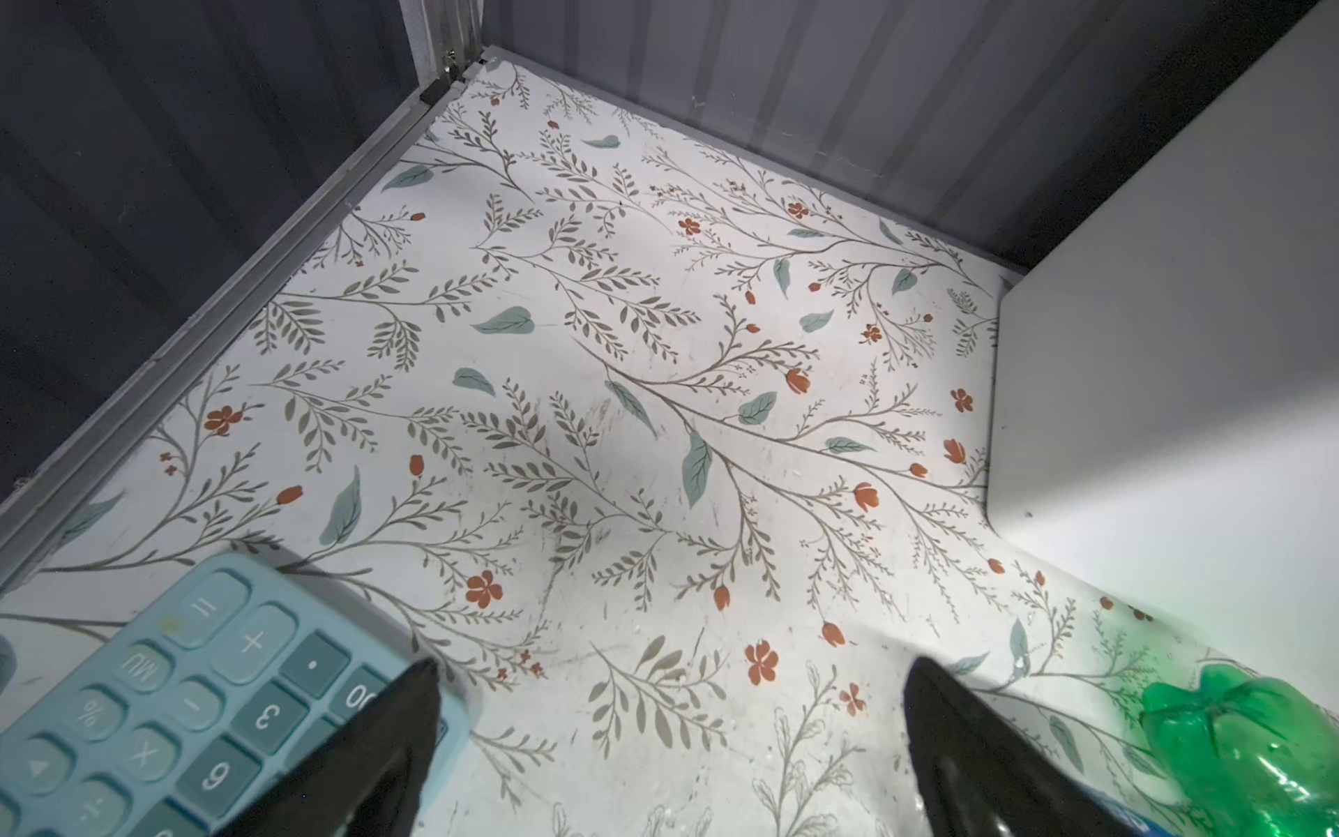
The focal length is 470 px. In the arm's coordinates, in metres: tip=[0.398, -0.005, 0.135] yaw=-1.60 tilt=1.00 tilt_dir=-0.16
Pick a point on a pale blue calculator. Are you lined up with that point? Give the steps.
Pale blue calculator: pixel (206, 699)
Where the gripper would land if lowered vertically: (610, 700)
Gap right in the image ~ -0.135 m
Gap up in the image ~ 0.001 m
Image right, in the arm's axes = (cos(yaw), sin(yaw)) = (cos(-1.60), sin(-1.60)) = (-0.029, -1.000)
Image up, in the arm's axes = (-sin(yaw), cos(yaw)) = (1.000, -0.029)
Move = gap right * image right + gap up * image up = -0.135 * (-0.029, -1.000) + 0.001 * (1.000, -0.029) = (0.005, 0.135) m
New position = tip + move = (0.398, -0.005) + (0.005, 0.135) = (0.403, 0.130) m
Length of the move = sqrt(0.005**2 + 0.135**2) = 0.135 m
Lined up (within 0.02 m)? 0.135 >= 0.02, so no
